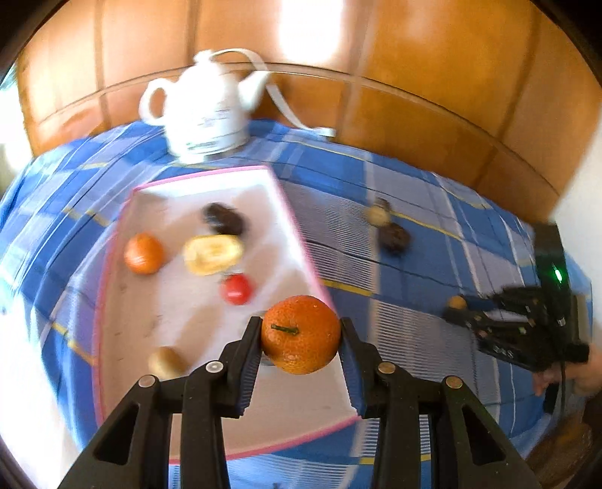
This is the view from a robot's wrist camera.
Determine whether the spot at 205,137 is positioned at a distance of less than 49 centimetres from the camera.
Yes.

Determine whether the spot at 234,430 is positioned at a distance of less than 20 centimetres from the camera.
Yes.

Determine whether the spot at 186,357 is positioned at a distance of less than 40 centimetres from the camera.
Yes.

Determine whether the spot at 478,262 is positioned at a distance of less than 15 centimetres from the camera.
No.

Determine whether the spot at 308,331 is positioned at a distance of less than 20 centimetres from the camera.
Yes.

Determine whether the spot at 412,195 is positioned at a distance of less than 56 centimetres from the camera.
Yes.

